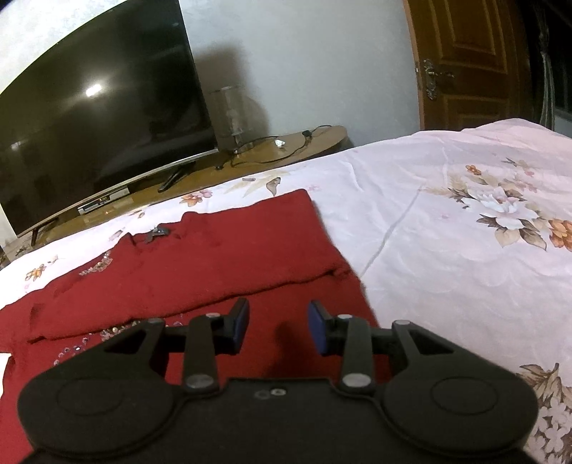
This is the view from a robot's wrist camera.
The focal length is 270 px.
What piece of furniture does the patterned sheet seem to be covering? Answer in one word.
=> Bed
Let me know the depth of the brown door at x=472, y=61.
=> 81.7 cm.
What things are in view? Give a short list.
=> Red garment, floral sheet, TV, wooden stand, cable, door, black gripper
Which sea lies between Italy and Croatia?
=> The Adriatic Sea
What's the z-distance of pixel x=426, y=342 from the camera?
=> 7.7 cm.
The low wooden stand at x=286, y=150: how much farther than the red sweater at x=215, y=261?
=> 60.4 cm.
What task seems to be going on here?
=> Folding or laying out a garment
